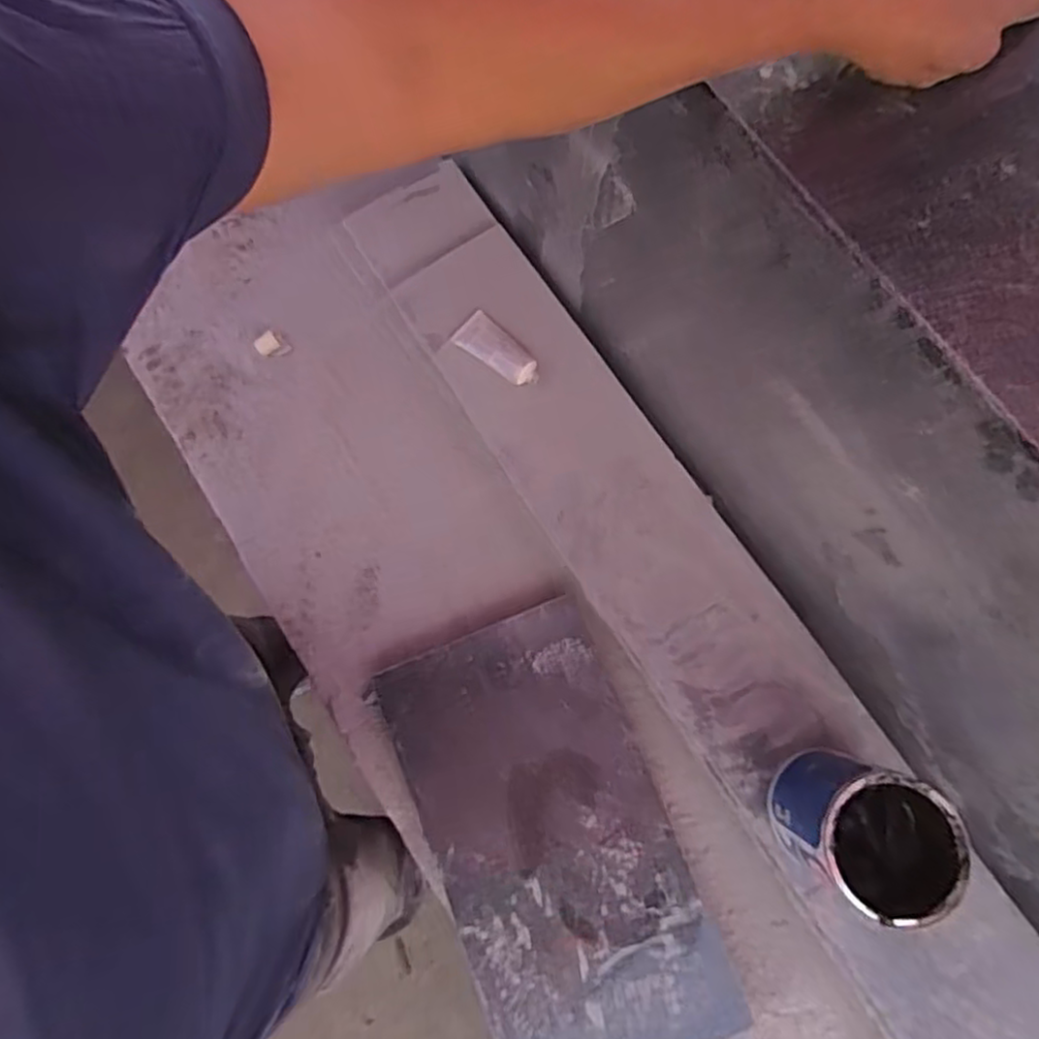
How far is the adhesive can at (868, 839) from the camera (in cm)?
55.0
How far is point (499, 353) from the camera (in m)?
0.698
